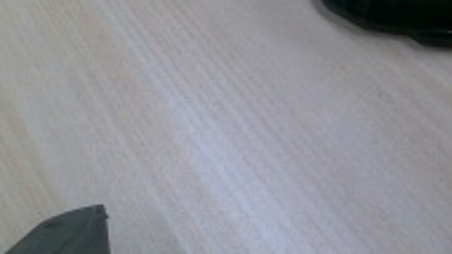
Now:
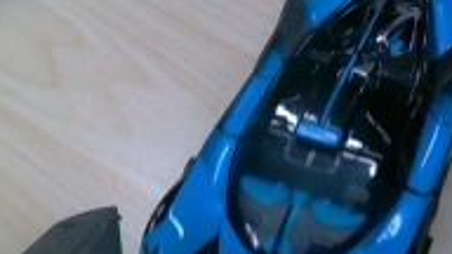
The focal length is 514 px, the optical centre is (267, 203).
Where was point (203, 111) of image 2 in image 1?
out of view
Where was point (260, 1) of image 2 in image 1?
out of view
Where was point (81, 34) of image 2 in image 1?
out of view
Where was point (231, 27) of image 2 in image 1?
out of view
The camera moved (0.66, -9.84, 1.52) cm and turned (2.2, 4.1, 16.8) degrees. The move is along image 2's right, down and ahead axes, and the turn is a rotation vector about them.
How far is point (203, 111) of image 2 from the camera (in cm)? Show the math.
Same point in image 1: out of view, so can't triangulate
Depth ≈ 17.8 cm
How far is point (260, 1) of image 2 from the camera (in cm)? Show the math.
Same point in image 1: out of view, so can't triangulate
Depth ≈ 20.5 cm
